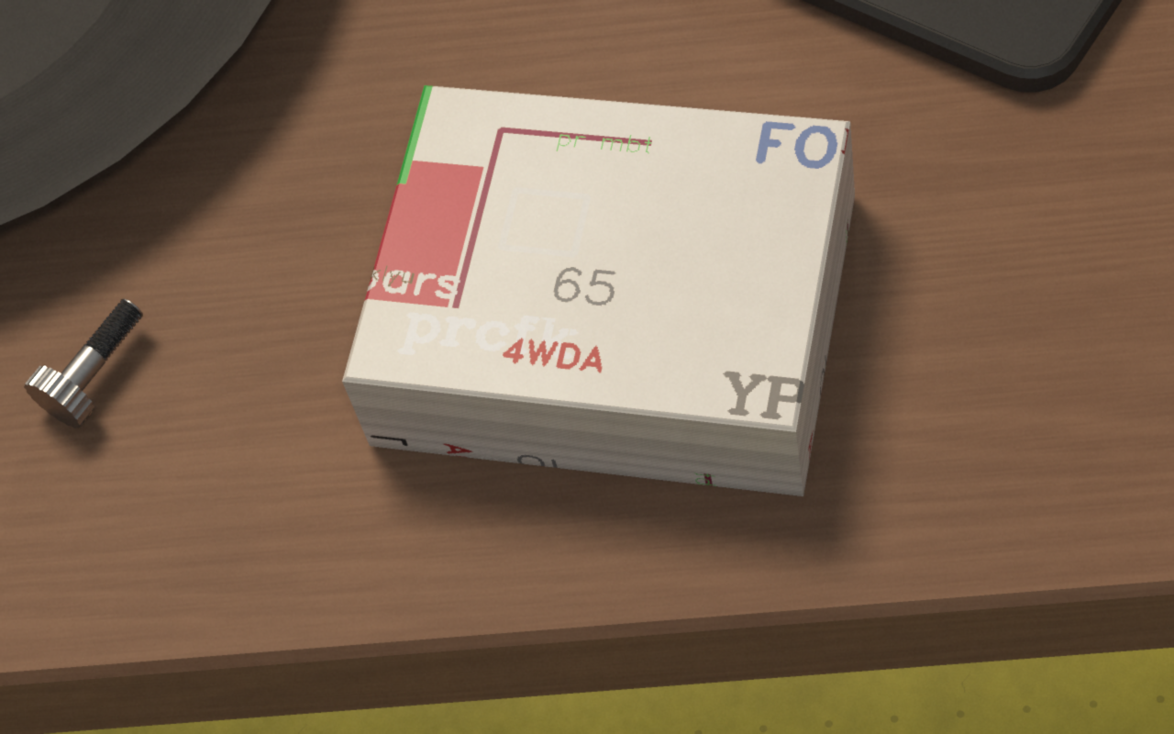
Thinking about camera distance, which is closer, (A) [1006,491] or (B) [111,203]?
(A) [1006,491]

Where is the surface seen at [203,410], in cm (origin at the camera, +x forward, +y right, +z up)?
(52.2, -8.0, -0.9)

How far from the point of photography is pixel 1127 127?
52.8cm

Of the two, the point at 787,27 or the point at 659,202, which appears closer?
the point at 659,202

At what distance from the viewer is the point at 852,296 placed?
516 millimetres

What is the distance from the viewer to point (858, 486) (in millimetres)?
494

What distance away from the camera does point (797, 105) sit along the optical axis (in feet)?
1.78

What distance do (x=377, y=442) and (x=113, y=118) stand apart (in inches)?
3.85

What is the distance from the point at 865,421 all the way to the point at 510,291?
7.6cm

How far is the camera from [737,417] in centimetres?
47.3

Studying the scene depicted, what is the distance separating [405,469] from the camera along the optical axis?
1.670ft

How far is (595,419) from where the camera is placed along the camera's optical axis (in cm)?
48.2

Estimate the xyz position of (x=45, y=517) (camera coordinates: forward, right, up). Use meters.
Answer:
(0.514, -0.111, -0.031)

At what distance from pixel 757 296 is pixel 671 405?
29 millimetres

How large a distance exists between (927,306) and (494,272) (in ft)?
0.29

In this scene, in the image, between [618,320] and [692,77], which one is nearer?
[618,320]

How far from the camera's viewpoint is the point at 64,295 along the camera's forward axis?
21.32 inches

